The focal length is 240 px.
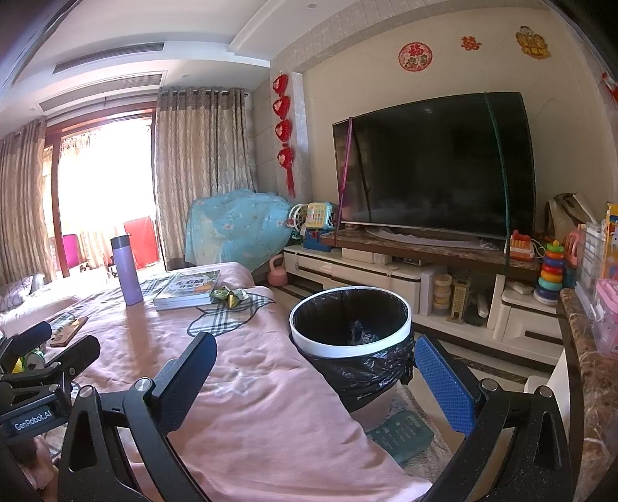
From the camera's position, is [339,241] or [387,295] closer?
[387,295]

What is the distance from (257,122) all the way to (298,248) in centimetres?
174.3

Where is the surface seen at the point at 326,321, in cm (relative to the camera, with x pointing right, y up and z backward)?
(2.2, -10.9, -46.0)

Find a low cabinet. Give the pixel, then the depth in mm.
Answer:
[386,270], 1172 mm

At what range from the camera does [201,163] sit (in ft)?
7.253

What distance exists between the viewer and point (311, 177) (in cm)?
195.0

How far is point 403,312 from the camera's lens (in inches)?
14.98

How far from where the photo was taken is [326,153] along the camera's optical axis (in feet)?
5.710

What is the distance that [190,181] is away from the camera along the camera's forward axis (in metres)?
2.189

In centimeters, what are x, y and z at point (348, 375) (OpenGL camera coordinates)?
(4.5, -14.8, -29.7)

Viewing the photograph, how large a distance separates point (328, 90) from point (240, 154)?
1345mm

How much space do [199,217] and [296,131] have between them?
1.195m

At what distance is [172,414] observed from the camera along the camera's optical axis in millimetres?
61

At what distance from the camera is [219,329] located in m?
0.401

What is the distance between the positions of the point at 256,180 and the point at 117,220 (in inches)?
88.74

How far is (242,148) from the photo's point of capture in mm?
2449

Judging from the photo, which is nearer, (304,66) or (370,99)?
(370,99)

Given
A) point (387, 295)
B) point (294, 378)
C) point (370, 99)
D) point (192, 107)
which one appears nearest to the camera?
point (294, 378)
